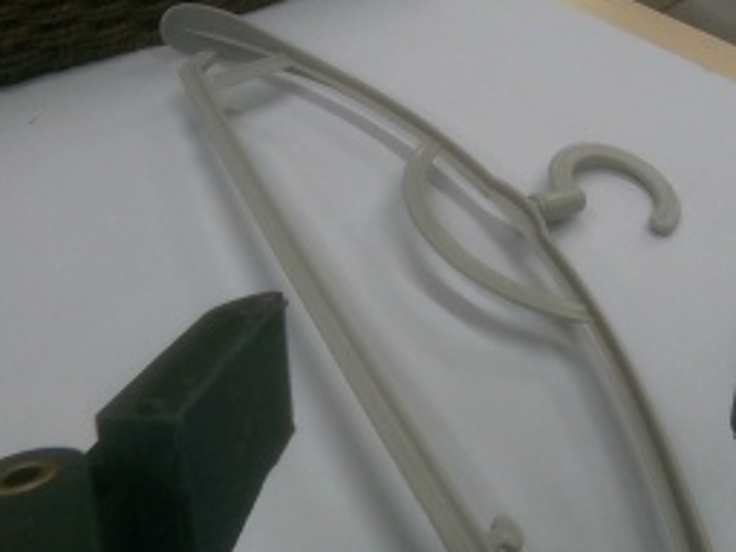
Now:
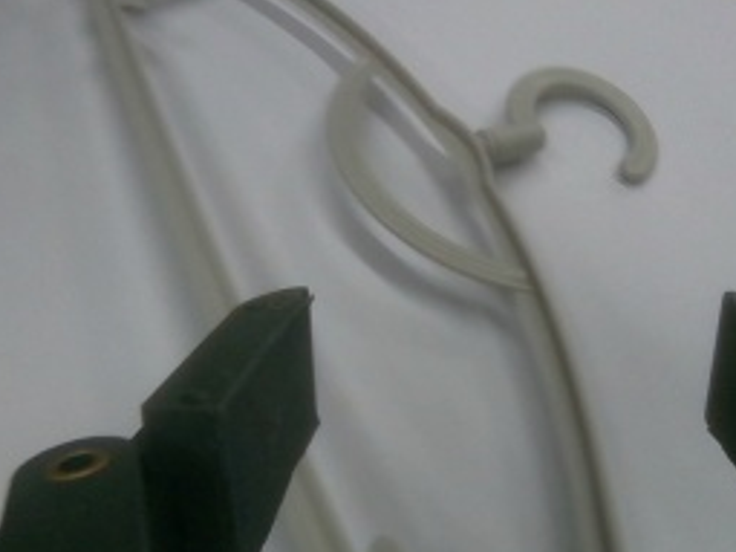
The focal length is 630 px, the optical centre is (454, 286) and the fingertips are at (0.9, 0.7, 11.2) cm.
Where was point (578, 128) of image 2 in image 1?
[610, 193]
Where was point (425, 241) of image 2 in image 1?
[495, 281]
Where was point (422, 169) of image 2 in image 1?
[484, 232]
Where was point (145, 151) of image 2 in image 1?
[247, 225]
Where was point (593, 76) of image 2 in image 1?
[617, 149]
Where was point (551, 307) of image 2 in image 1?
[610, 334]
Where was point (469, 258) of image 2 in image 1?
[534, 296]
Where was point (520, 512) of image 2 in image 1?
[607, 507]
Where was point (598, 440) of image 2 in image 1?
[665, 445]
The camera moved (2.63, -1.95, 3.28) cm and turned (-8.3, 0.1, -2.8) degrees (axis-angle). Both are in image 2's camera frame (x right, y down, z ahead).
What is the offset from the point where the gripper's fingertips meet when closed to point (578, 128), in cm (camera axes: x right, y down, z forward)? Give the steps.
Same point in image 1: (610, 193)
Lens distortion: small
With the camera's turn undone = (610, 193) rotated by (8.3, -0.1, 2.8) degrees = (621, 105)
Parallax in x = 621 − 578 = 43 px
Pixels from centre = 621 − 454 = 167 px
Depth = (focal length × move right − pixels from centre × move ahead) ÷ parallax = (630 × 2.63 − 167 × 3.28) ÷ 43 = (1656.9 − 547.76) ÷ 43 = 1109.14 ÷ 43 = 25.8 cm
Right of the camera = (x − centre x) × depth ÷ focal length = (578 − 454) × 25.8 ÷ 630 = 5.1 cm
Down from the camera = (y − centre y) × depth ÷ focal length = (128 − 286) × 25.8 ÷ 630 = -6.5 cm
From the fingertips = (right, down, depth) − fingertips = (5.1, -6.5, 25.8) − (0.9, 0.7, 11.2) = (4.2, -7.2, 14.6) cm
Between the fingers? no
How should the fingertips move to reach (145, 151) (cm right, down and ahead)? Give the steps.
Same point in image 1: (247, 225)
Lens distortion: small
With the camera's turn undone = (247, 225) rotated by (8.3, -0.1, 2.8) degrees = (246, 120)
Parallax in x = 246 − 145 = 101 px
Pixels from centre = 246 − 454 = -208 px
Depth = (focal length × move right − pixels from centre × move ahead) ÷ parallax = (630 × 2.63 − (-208) × 3.28) ÷ 101 = (1656.9 − (-682.24)) ÷ 101 = 2339.14 ÷ 101 = 23.2 cm
Right of the camera = (x − centre x) × depth ÷ focal length = (145 − 454) × 23.2 ÷ 630 = -11.4 cm
Down from the camera = (y − centre y) × depth ÷ focal length = (151 − 286) × 23.2 ÷ 630 = -5.0 cm
From the fingertips = (right, down, depth) − fingertips = (-11.4, -5.0, 23.2) − (0.9, 0.7, 11.2) = (-12.3, -5.7, 12.0) cm
Between the fingers? no
